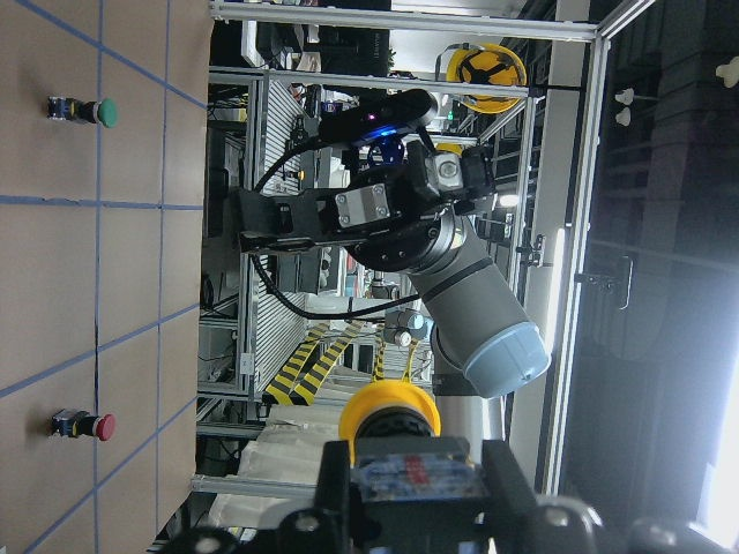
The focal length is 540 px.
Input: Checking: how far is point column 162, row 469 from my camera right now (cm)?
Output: Around 119.7 cm.
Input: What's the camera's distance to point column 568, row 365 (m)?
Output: It's 1.332 m away.
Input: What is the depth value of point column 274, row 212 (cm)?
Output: Roughly 30.5 cm.
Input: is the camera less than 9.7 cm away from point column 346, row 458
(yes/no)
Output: no
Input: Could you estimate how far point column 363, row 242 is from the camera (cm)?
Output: About 31.3 cm from the camera.
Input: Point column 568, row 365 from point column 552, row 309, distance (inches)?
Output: Somewhere around 5.6 in.
